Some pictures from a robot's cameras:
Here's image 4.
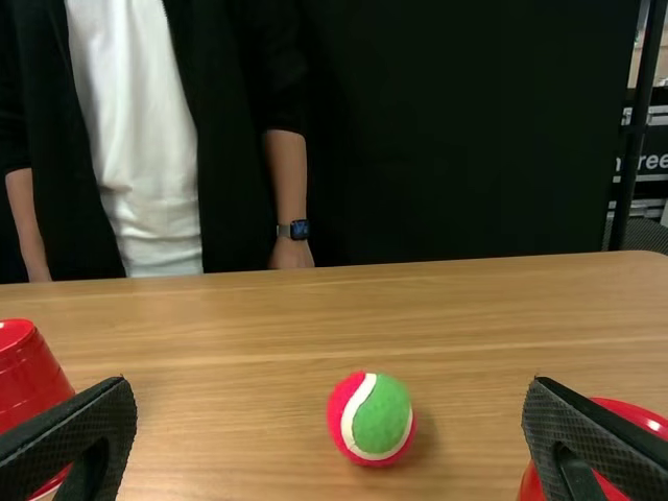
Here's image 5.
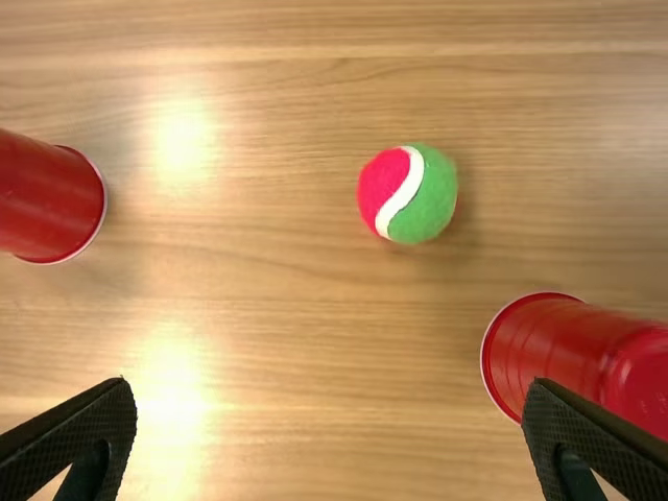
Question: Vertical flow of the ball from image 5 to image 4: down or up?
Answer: down

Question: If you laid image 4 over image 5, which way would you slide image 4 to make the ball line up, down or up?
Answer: up

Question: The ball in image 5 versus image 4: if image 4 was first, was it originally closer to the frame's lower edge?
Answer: yes

